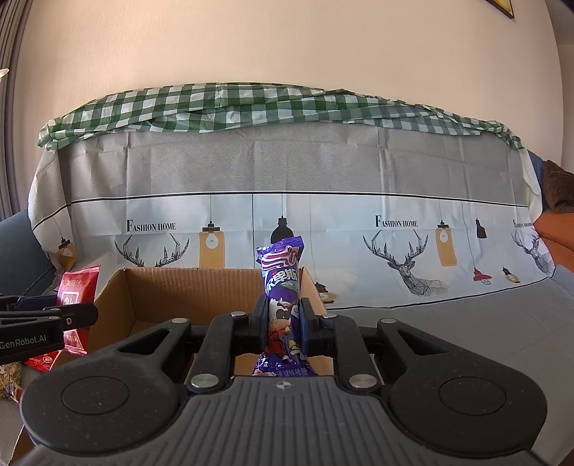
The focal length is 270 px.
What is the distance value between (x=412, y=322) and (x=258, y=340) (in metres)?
0.465

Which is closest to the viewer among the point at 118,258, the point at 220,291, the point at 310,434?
the point at 310,434

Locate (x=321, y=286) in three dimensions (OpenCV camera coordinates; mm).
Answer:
(83, 102, 579)

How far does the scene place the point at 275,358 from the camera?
114 millimetres

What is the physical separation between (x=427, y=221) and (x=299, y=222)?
0.359 metres

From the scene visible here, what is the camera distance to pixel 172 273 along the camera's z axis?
0.358 metres

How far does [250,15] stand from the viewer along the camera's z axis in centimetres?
61.7

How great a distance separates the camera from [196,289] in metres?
0.372

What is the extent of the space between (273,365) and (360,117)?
0.664m

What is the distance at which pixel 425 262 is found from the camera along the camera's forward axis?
63.6 centimetres

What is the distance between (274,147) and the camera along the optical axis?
0.615 m

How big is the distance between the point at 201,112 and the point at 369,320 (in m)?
0.583

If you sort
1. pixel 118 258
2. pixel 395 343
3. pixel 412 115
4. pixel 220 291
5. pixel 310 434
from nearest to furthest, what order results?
pixel 310 434 → pixel 395 343 → pixel 220 291 → pixel 118 258 → pixel 412 115

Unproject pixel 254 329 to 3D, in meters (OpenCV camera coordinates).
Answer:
(-0.011, 0.033, 0.096)

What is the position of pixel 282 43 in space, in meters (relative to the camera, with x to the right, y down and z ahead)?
(-0.006, -0.598, 0.655)

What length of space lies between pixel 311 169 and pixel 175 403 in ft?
2.061

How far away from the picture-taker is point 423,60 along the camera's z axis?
704 mm

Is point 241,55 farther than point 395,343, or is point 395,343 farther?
point 241,55

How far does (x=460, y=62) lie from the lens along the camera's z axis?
0.718m

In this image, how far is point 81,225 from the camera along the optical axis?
54.0 cm

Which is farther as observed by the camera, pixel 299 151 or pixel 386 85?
pixel 386 85

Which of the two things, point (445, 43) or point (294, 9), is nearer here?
point (294, 9)

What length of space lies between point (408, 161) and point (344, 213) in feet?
0.797
